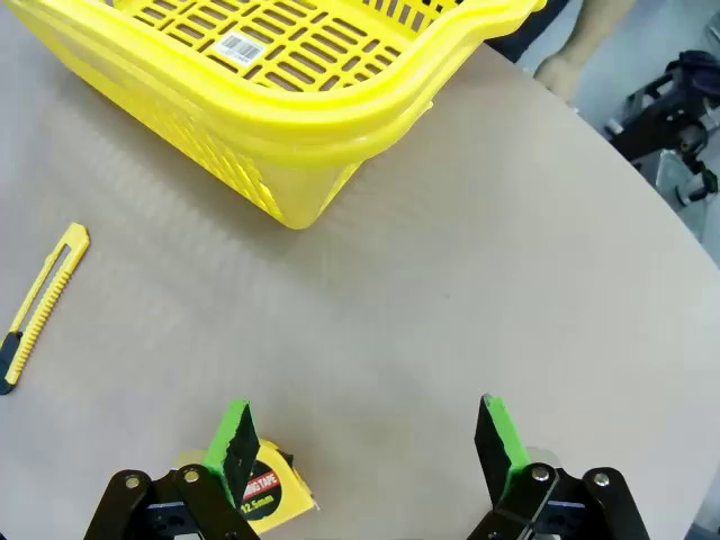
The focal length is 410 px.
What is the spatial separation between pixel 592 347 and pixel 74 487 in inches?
15.39

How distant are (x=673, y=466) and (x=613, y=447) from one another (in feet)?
0.309

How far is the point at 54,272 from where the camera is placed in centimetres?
23.2

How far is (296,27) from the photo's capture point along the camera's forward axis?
0.288 meters

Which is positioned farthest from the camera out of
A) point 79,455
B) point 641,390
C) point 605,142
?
point 605,142

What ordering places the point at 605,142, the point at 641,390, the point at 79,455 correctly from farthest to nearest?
the point at 605,142, the point at 641,390, the point at 79,455

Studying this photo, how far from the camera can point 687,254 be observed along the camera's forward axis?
308 millimetres

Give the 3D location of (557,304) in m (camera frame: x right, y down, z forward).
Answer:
(0.144, 0.017, 0.276)

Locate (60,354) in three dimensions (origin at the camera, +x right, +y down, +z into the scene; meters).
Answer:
(-0.205, 0.051, 0.223)

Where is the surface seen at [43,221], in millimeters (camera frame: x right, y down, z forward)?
(-237, -45, 238)

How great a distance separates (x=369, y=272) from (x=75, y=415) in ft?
0.734

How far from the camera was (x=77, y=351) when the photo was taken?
22.6cm

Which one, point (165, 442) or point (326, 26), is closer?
point (165, 442)

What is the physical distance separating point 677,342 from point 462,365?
0.731 feet

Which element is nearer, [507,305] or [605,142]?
[507,305]

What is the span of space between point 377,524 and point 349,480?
37mm

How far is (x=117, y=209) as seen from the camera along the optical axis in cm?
24.7

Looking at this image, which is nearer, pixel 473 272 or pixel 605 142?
pixel 473 272

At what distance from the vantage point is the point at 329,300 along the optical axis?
0.255m

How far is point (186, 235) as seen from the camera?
0.822 ft

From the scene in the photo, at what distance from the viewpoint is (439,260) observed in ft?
0.883

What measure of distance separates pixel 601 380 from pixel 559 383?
4.2 centimetres

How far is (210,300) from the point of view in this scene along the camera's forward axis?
24.5cm
